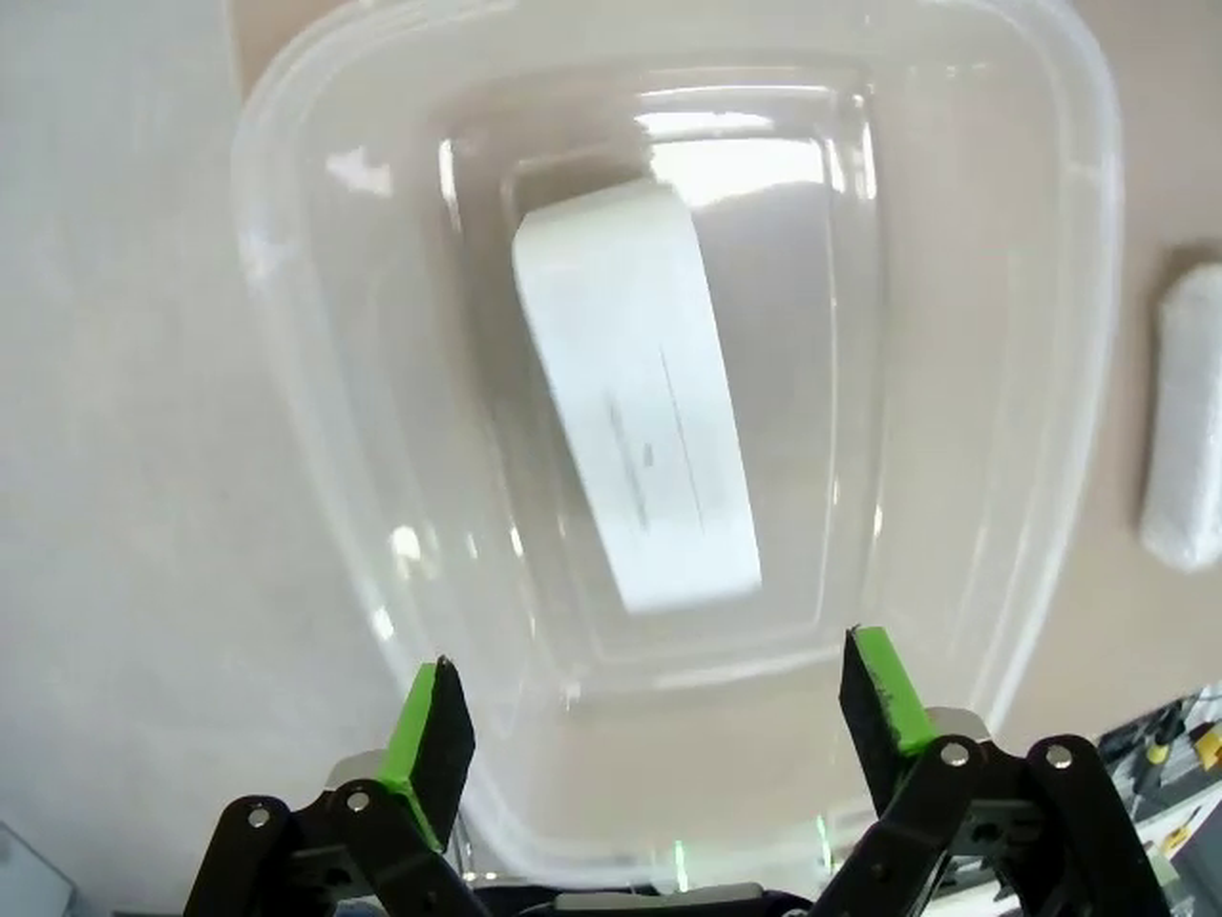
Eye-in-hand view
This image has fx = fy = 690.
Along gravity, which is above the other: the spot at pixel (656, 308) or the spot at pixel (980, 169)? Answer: The spot at pixel (656, 308)
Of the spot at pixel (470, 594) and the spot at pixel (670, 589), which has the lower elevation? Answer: The spot at pixel (470, 594)
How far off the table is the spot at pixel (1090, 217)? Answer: About 3.9 inches
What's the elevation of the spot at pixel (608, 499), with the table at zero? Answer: About 2.8 inches
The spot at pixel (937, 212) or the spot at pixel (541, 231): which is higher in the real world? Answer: The spot at pixel (541, 231)
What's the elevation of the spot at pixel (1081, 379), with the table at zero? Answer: About 3.9 inches
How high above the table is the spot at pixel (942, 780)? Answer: About 7.7 inches
